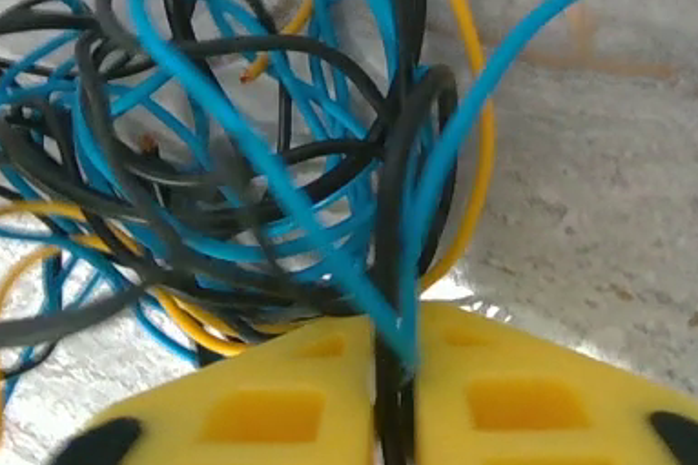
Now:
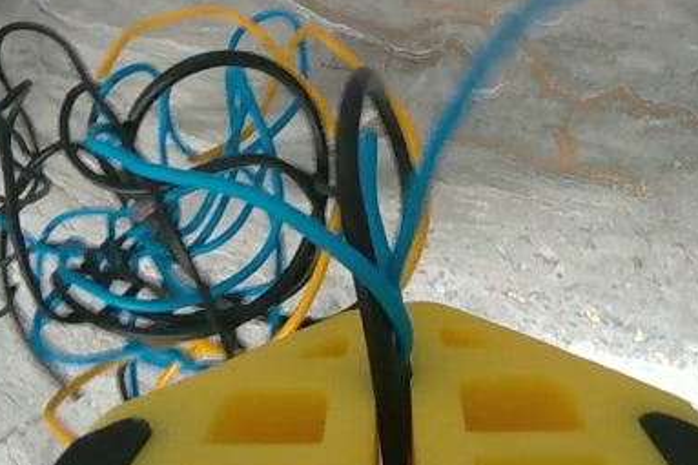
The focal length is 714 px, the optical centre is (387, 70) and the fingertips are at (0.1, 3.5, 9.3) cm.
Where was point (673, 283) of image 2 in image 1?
out of view
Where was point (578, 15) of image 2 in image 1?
out of view
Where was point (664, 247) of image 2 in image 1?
out of view
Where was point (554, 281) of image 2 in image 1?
[561, 240]
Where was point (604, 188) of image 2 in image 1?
[642, 90]
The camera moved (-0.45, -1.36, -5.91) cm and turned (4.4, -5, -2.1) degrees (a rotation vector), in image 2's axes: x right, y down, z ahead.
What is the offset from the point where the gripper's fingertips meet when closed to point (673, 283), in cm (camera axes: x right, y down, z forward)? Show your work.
Same point in image 1: out of view, so can't triangulate
Depth ≈ 14.0 cm
Right of the camera = (x - centre x) × depth / focal length = (673 - 387) × 14.0 / 714 = 5.6 cm
Down from the camera = (y - centre y) × depth / focal length = (283 - 70) × 14.0 / 714 = 4.2 cm
From the fingertips = (right, down, depth) - fingertips = (5.6, 4.2, 14.0) - (0.1, 3.5, 9.3) = (5.5, 0.7, 4.7) cm
Would closing now pinch that exact spot? no
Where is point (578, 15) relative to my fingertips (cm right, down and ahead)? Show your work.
Same point in image 1: out of view, so can't triangulate
Depth ≈ 14.6 cm
Right of the camera = (x - centre x) × depth / focal length = (578 - 387) × 14.6 / 714 = 3.9 cm
Down from the camera = (y - centre y) × depth / focal length = (15 - 70) × 14.6 / 714 = -1.1 cm
From the fingertips = (right, down, depth) - fingertips = (3.9, -1.1, 14.6) - (0.1, 3.5, 9.3) = (3.8, -4.6, 5.3) cm
Would closing now pinch that exact spot? no
